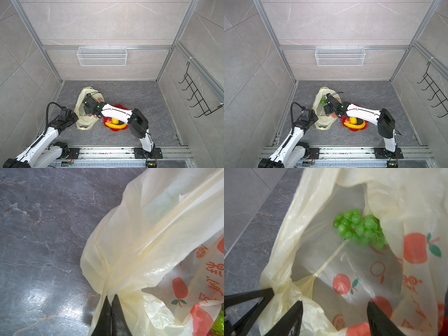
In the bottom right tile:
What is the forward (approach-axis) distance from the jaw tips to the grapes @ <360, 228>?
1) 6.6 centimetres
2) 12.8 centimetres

2

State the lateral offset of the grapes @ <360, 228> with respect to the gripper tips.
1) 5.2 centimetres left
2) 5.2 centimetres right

2

